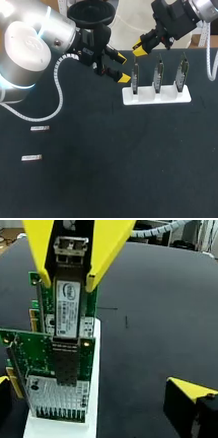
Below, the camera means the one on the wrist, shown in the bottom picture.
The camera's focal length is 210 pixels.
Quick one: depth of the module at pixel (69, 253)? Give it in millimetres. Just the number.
97
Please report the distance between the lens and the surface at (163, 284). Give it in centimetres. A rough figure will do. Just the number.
49
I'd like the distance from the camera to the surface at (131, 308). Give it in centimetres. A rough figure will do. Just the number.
41
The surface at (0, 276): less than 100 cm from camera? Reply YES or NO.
YES
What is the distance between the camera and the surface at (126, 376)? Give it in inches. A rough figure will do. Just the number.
11
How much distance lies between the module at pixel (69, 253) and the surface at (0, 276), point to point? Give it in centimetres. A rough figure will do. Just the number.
43
